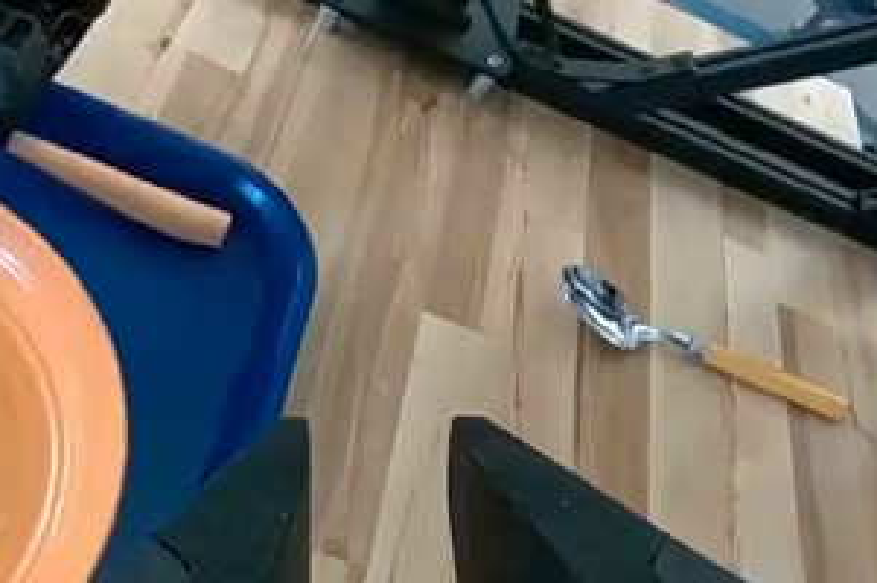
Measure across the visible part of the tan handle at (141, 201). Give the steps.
True size ≈ 11.6 cm
Edges: (6, 147), (225, 235)
Size in the image = sqrt((225 - 6)^2 + (235 - 147)^2) = 236 px
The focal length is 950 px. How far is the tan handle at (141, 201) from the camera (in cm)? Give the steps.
Distance = focal length * true size / size in the image = 950 * 11.6 / 236 = 46.7 cm
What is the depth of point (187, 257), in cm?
46.3
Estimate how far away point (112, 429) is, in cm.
36.1
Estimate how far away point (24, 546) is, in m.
0.35
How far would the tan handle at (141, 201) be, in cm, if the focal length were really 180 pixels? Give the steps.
Distance = focal length * true size / size in the image = 180 * 11.6 / 236 = 8.8 cm
